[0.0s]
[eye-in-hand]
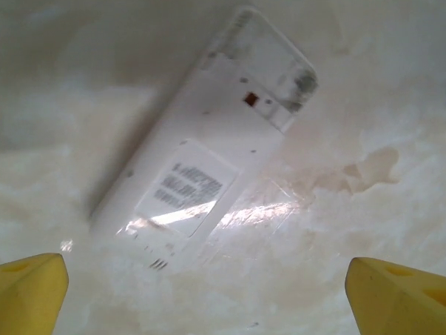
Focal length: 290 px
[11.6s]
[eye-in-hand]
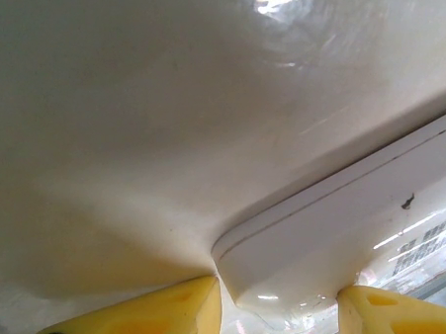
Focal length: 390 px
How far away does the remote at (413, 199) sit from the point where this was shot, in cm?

8

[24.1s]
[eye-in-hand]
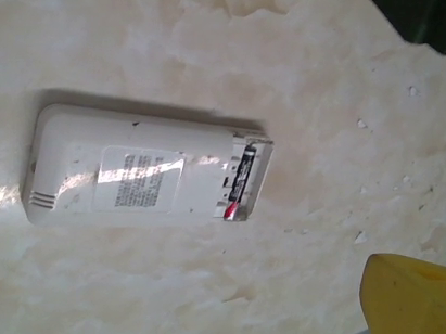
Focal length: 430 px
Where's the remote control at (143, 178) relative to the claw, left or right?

left

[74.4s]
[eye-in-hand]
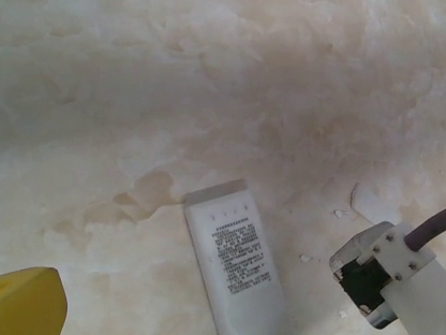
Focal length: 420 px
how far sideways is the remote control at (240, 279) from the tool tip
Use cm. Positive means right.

-2

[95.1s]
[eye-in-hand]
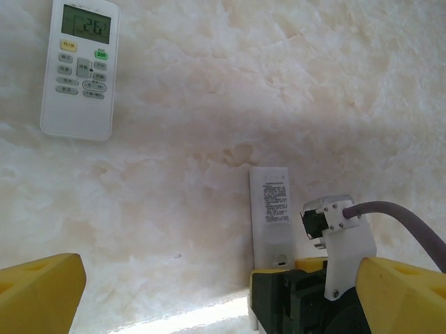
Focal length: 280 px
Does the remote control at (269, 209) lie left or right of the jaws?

right

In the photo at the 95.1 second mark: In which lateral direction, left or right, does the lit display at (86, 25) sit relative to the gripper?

left

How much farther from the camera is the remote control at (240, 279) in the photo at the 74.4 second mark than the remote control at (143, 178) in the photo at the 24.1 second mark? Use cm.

7

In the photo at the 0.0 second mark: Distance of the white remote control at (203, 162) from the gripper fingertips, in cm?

5

